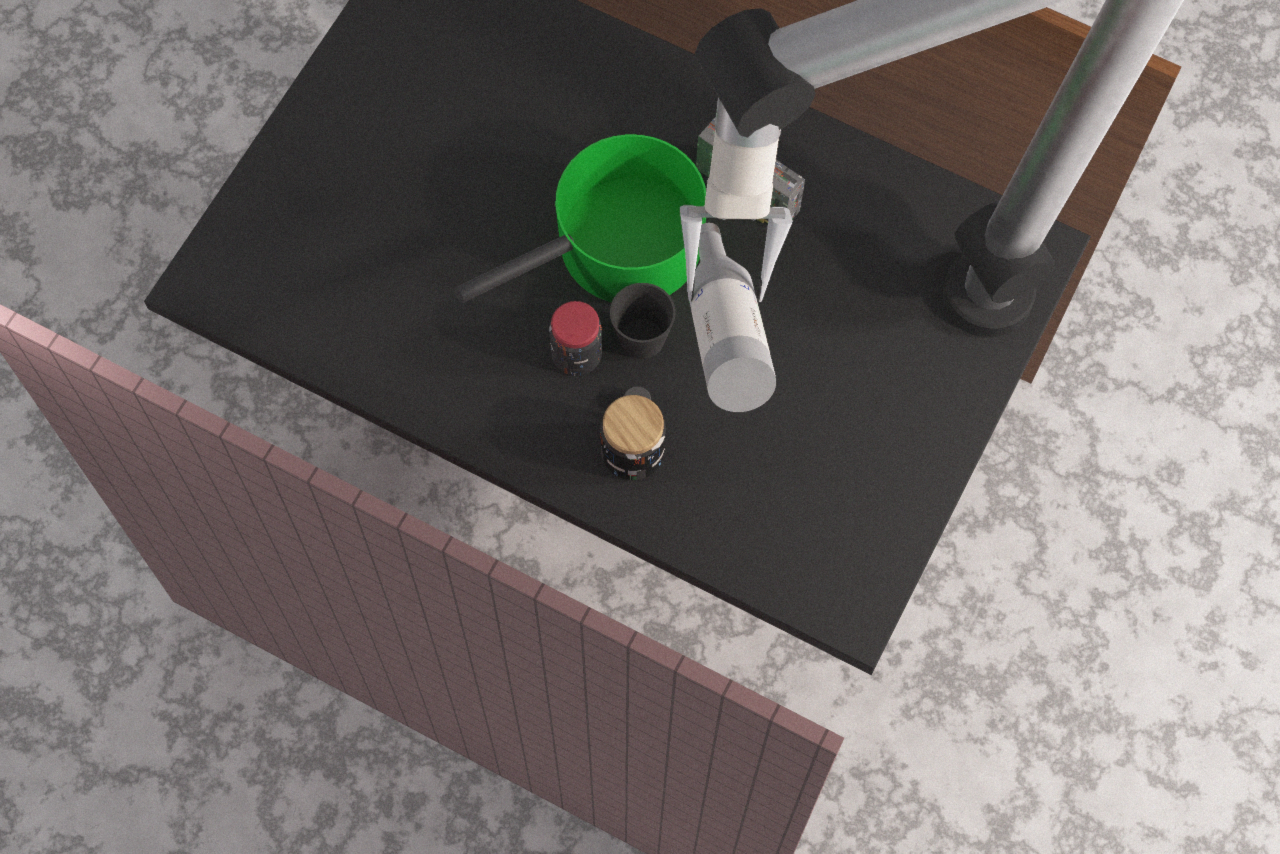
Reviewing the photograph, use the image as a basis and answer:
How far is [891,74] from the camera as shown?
301.2 centimetres

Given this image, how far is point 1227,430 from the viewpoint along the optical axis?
3.614 metres

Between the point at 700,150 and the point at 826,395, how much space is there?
379 mm

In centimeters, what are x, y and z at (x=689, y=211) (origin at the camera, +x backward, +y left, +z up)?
(-230.9, -5.5, 23.9)

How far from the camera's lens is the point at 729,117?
7.268 feet

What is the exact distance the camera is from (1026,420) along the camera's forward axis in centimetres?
361.7

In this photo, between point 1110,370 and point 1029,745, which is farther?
point 1110,370

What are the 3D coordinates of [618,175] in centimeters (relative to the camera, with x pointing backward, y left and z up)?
(-286.2, 3.0, 34.6)

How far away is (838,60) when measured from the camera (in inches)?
84.92

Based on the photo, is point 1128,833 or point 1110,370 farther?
point 1110,370

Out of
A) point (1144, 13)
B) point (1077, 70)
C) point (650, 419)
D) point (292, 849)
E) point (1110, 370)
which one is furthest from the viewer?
point (1110, 370)

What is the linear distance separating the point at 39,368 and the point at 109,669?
3.530 ft

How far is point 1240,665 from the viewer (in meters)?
3.459

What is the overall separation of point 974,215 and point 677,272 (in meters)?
0.396

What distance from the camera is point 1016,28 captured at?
2768mm

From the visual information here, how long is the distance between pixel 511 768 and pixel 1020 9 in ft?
5.297

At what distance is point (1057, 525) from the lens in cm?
354.7
